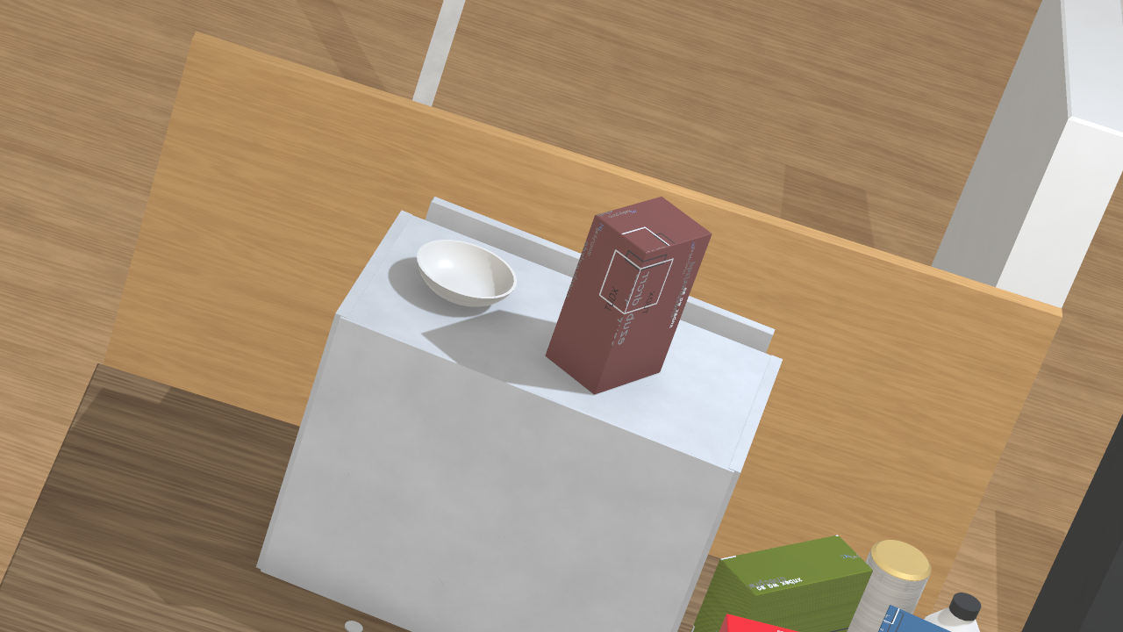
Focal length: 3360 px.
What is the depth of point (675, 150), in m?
5.858
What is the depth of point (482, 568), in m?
3.269
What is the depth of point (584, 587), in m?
3.251
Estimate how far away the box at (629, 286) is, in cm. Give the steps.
Actual size ≈ 19.8 cm
Endpoints: (590, 392), (663, 198)
Apparent size = √((663 - 590)² + (392 - 198)²) = 207 px
Distance = focal length × actual size / apparent size = 3360 × 19.8 / 207 = 321.4 cm
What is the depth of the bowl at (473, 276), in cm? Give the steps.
Actual size ≈ 9.9 cm
Endpoints: (416, 257), (513, 290)
Apparent size = √((513 - 416)² + (290 - 257)²) = 102 px
Distance = focal length × actual size / apparent size = 3360 × 9.9 / 102 = 326.1 cm
